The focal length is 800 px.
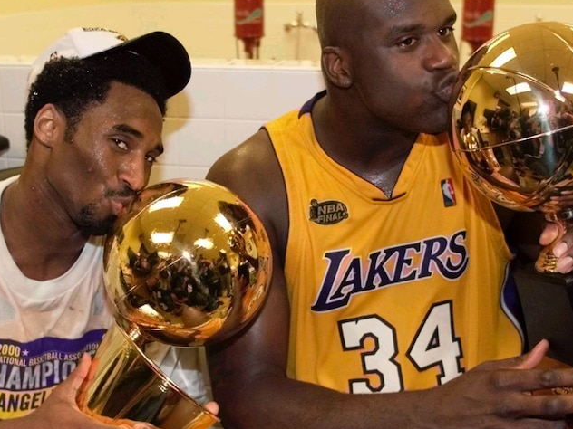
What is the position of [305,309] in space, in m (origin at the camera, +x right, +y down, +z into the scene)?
(0.03, 0.15, 1.26)

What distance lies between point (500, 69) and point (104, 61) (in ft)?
1.93

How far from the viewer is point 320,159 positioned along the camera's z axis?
1.27 meters

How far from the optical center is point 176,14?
12.4 feet

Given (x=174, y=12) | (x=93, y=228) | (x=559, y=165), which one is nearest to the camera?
(x=559, y=165)

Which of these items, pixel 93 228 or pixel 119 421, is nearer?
pixel 119 421

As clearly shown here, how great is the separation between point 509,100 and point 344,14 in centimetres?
38

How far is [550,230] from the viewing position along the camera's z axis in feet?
3.40

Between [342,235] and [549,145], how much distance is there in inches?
17.3

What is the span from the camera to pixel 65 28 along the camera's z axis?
10.9ft

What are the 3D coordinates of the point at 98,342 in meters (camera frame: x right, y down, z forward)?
(-0.30, 0.20, 1.27)

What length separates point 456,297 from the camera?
130 centimetres

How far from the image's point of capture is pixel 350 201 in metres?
1.26

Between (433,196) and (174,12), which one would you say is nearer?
(433,196)

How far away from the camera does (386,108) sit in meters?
1.16

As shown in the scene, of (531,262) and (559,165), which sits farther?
(531,262)

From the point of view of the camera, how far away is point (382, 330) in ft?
4.14

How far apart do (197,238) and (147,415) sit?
225 millimetres

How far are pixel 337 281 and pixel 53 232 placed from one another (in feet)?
1.45

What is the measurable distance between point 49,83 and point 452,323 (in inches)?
29.1

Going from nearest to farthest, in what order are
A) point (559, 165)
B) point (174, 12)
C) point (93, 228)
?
point (559, 165), point (93, 228), point (174, 12)

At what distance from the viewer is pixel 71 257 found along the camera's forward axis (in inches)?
49.2

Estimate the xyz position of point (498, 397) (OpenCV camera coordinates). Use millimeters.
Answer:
(253, 219, 948)
